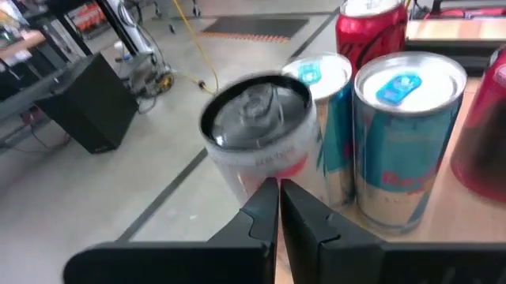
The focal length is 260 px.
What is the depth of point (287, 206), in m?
0.086
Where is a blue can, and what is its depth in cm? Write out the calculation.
Location: (409, 83)
Edges: (355, 124), (443, 153)
Size in the image = √((443 - 355)² + (153 - 124)²) = 93 px
True size ≈ 5.2 cm
Depth = focal length × true size / size in the image = 260 × 5.2 / 93 = 14.5 cm
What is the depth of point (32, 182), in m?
2.032
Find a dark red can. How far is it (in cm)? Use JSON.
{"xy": [478, 157], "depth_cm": 18.9}
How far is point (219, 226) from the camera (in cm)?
129.2
